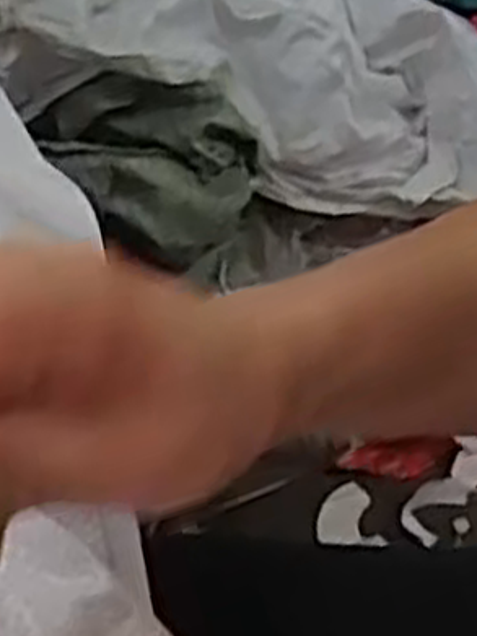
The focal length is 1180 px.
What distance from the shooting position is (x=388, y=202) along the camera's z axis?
3.796 feet

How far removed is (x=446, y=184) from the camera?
1.151 metres

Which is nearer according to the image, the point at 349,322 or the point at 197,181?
the point at 349,322

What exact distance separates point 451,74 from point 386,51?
74 mm

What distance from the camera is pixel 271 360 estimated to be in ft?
0.927

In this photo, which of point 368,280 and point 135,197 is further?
point 135,197

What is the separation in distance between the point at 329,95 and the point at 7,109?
670 millimetres

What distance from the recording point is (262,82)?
109.6 cm

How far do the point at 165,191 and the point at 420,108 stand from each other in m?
0.380

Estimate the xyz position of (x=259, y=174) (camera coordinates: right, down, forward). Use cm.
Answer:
(2.0, -13.3, 109.3)

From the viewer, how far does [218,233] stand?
1067mm

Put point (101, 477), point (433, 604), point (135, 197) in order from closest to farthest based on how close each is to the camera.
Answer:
point (101, 477) → point (433, 604) → point (135, 197)

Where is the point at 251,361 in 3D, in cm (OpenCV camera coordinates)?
(0.3, 1.0, 27.8)

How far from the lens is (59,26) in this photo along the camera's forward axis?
94.6cm

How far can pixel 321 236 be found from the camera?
3.951ft

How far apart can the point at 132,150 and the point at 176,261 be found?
4.49 inches

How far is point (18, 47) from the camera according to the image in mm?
959

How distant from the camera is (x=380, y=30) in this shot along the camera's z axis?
1219mm

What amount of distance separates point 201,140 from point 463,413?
26.15 inches

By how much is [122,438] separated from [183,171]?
747 millimetres

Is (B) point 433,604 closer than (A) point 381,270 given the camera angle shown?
No

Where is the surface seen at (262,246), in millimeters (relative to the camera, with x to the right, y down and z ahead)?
(24, -70, 1150)

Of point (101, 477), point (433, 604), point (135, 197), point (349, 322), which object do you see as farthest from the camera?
point (135, 197)
